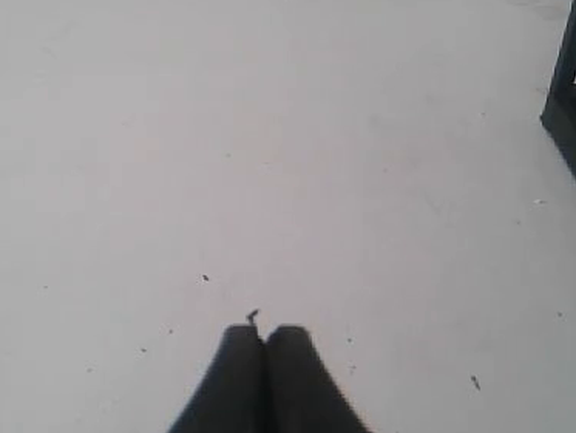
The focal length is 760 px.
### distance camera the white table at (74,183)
41.8 centimetres.

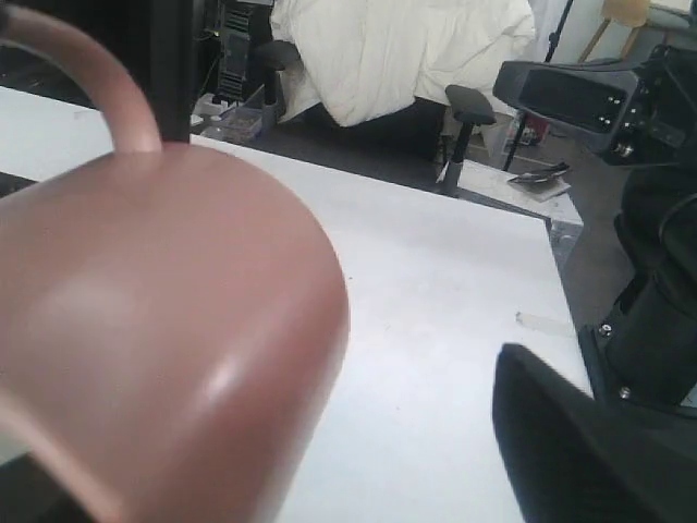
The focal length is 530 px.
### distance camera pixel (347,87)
149.4 centimetres.

